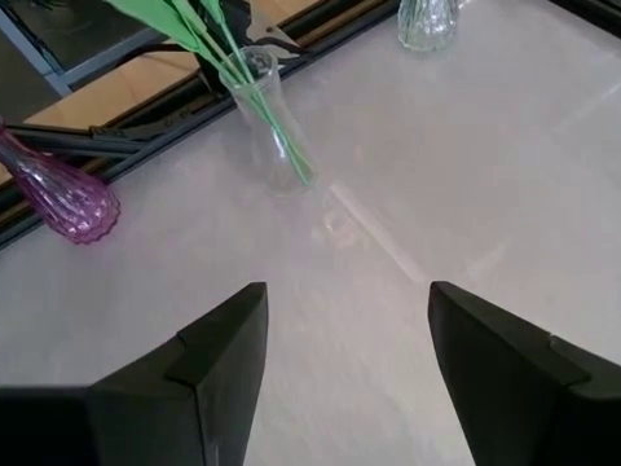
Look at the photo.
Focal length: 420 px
Relative to the camera, the purple vase sits at a depth of 40.8 centimeters.
To reach the purple vase, the hand has to go left.
